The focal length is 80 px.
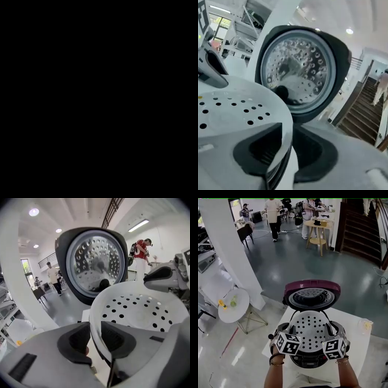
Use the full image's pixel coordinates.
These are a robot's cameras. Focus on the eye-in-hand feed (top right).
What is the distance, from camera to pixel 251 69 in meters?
0.94

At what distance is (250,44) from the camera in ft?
3.81

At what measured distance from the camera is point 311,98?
0.20 m

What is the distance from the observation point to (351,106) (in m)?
2.44

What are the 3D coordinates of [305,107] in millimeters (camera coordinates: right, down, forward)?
(35, 35, 211)

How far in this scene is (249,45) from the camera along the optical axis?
1.16 meters

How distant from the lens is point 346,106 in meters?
1.80

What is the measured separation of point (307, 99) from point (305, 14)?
686.3 cm

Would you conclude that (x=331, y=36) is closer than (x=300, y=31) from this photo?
Yes

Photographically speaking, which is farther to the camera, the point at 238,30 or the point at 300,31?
the point at 238,30

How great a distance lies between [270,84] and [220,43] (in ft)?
19.05

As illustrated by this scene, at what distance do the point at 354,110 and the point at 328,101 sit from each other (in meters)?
2.97

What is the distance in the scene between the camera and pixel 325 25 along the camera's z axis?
4.56m

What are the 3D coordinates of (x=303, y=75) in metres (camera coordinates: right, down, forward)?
(0.028, -0.050, 0.200)

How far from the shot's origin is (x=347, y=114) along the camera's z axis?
7.222 feet

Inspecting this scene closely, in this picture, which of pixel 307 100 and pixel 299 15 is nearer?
pixel 307 100

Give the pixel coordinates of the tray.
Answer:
[219, 101]

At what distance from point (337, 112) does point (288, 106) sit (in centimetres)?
210.5
